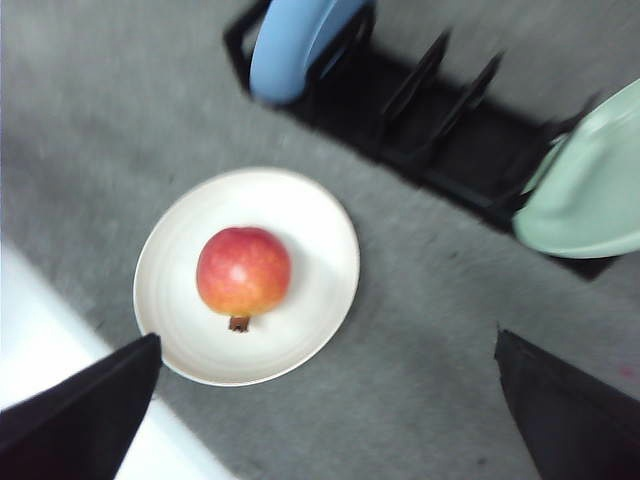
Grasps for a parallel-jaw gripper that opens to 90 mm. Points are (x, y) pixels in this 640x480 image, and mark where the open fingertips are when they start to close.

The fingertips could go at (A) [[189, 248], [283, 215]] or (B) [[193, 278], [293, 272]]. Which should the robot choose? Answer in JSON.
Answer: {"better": "B", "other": "slips"}

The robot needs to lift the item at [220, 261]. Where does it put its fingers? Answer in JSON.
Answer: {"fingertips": [[201, 308], [286, 240]]}

